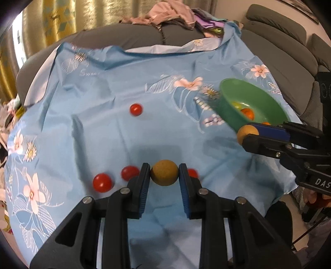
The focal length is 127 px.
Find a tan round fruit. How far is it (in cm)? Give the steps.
Pixel: (164, 172)
Opposite edges: (164, 159), (164, 186)
Span in pixels = 186 - 159 = 27 px
Real span ~ 2.4 cm
Distance from the camera = focal length * real span / span in pixels = 127 * 2.4 / 27 = 11.3 cm
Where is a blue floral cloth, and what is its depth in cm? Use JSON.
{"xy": [103, 87], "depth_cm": 30.5}
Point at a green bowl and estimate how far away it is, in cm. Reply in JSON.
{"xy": [260, 97], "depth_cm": 28.4}
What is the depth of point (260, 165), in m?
0.19
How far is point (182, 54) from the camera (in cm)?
54.0
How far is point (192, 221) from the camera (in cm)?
12.4
